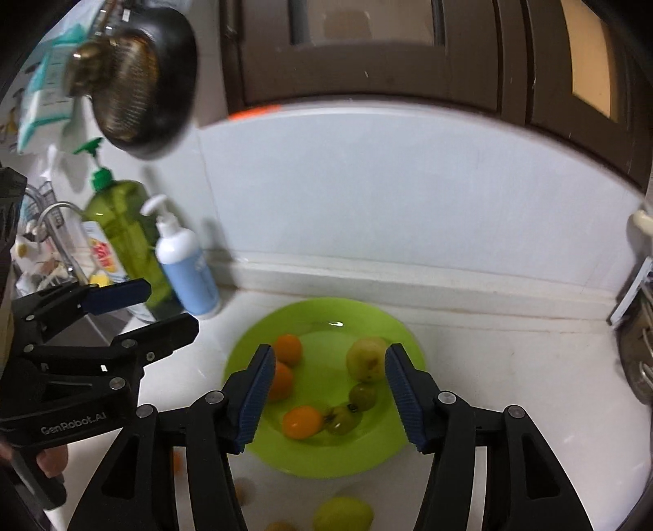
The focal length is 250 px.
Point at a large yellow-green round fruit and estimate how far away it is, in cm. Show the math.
Location: (366, 356)
Edges: (364, 382), (367, 337)
Apparent span = sqrt((367 - 364)^2 + (382 - 337)^2) = 45 px
True span ≈ 4.4 cm
Distance = focal length * true span / apparent span = 250 * 4.4 / 45 = 24.4 cm
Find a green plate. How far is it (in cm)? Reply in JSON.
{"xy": [327, 325], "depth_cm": 31.2}
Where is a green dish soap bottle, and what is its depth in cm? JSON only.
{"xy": [123, 237], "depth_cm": 23.0}
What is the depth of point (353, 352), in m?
0.242
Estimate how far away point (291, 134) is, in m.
0.234
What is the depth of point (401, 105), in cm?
21.6
